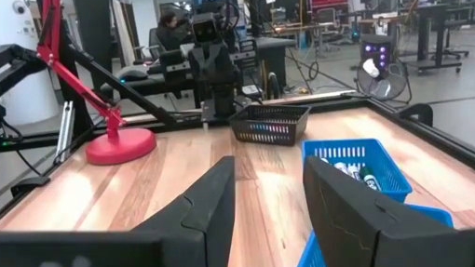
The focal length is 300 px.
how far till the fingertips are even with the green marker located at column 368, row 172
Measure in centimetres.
Close to 28.7 cm.
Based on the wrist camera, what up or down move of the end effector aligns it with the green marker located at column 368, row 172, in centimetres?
The green marker located at column 368, row 172 is 17.7 cm down.
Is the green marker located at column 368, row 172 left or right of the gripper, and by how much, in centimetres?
Close to 17.4 cm right.
